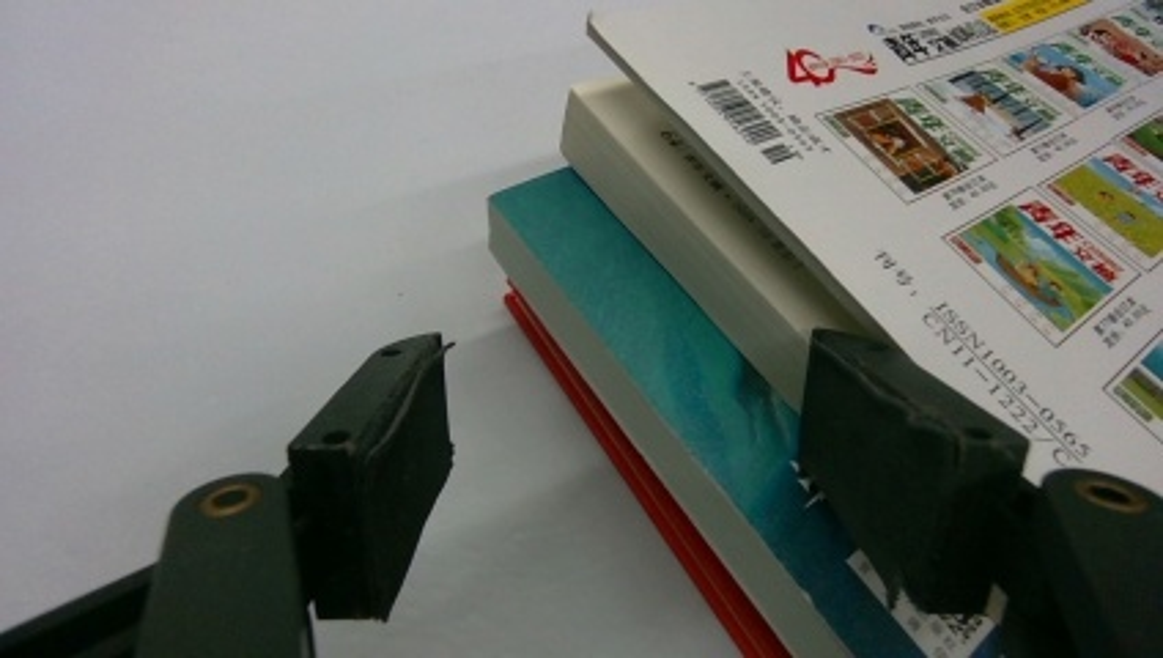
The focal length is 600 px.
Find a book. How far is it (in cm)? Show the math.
Pixel: (703, 418)
Opposite edges: (668, 493), (775, 395)
Size in pixels = √((775 - 668)² + (493 - 395)²) = 145 px
Real size ≈ 2.8 cm
Distance from the camera = focal length × real size / size in pixels = 600 × 2.8 / 145 = 11.6 cm
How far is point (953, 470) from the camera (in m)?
0.062
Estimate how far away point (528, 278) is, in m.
0.132
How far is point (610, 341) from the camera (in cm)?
11.4
